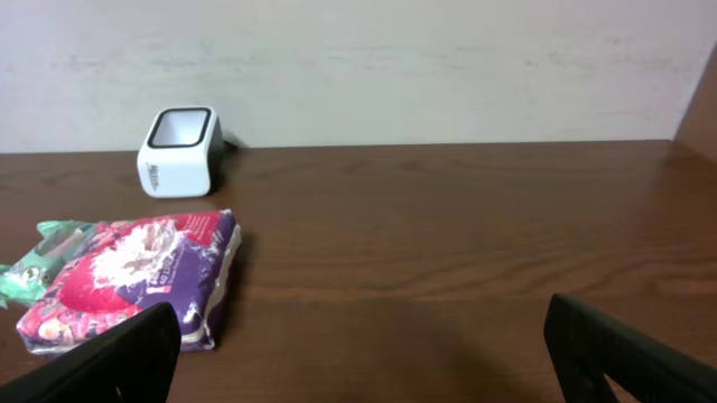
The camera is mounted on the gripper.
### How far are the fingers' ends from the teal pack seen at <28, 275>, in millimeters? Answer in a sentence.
The gap from the gripper tips to the teal pack seen at <28, 275> is around 324 mm.

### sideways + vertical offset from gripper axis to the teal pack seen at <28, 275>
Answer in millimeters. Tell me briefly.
Move the gripper 261 mm left and 103 mm down.

